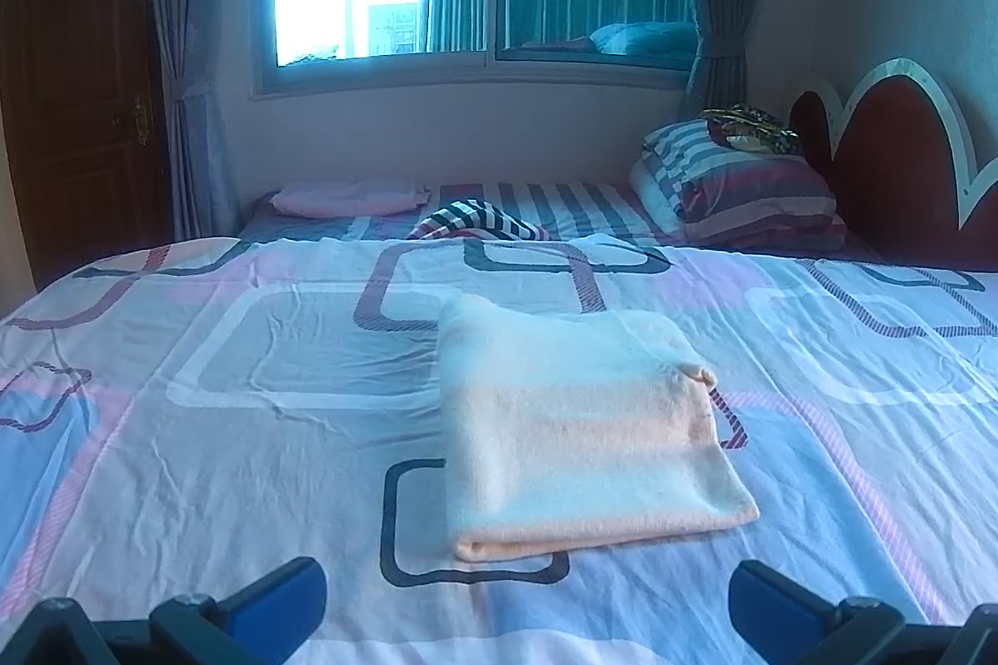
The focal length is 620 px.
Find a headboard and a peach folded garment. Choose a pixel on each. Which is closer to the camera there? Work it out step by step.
Headboard: at (920, 177), depth ≈ 136.5 cm
Peach folded garment: at (588, 434), depth ≈ 39.3 cm
Depths: 39.3 < 136.5
Closer to the camera: peach folded garment
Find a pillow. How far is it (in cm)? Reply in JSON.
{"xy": [746, 197], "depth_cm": 154.3}
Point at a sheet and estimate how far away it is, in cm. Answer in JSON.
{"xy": [212, 452], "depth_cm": 39.5}
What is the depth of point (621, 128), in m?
2.058
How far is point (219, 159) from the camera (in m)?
1.849
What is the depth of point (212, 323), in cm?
55.5
